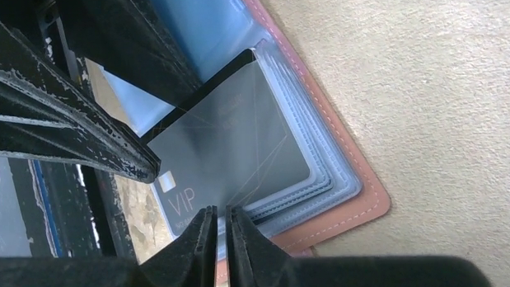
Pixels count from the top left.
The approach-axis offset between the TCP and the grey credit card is 23 millimetres.
